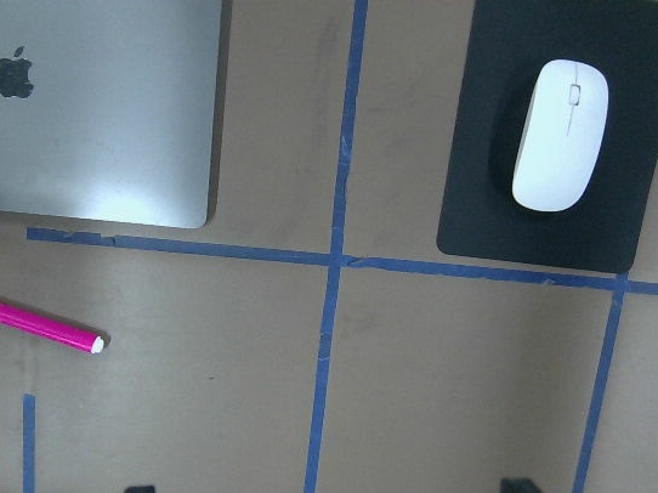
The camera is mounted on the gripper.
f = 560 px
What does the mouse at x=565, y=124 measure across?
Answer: 6.1 cm
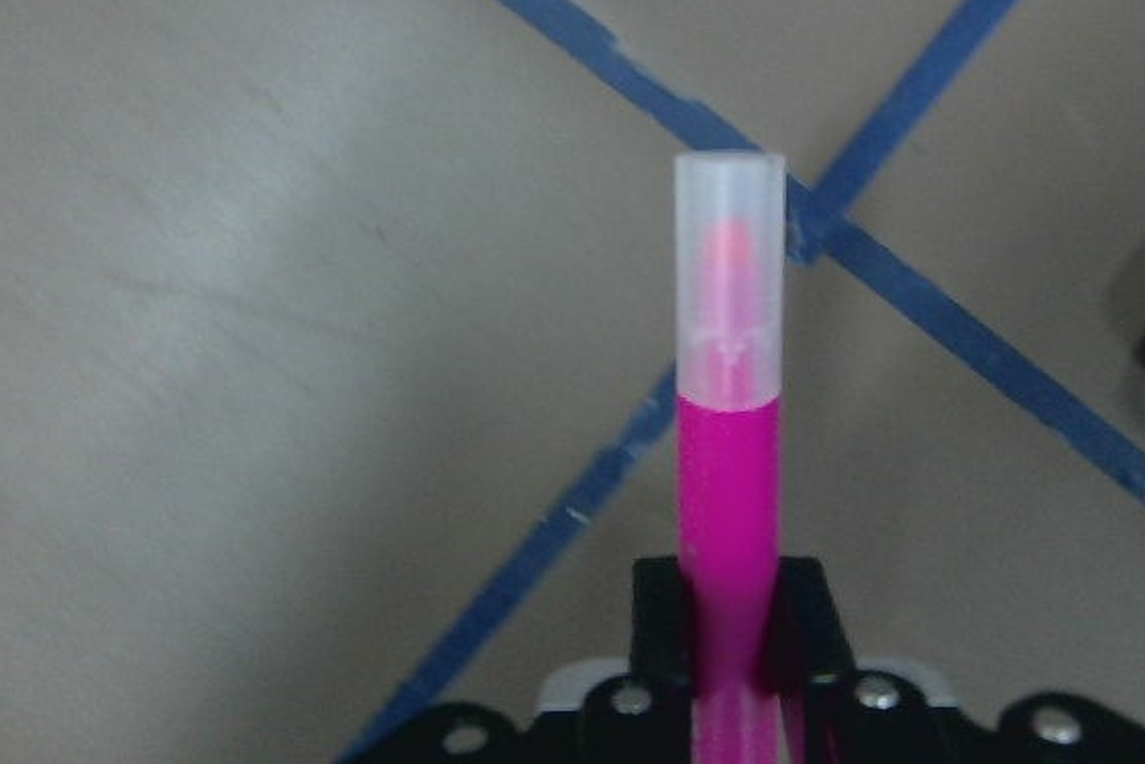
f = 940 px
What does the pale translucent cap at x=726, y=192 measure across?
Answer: 1.5 cm
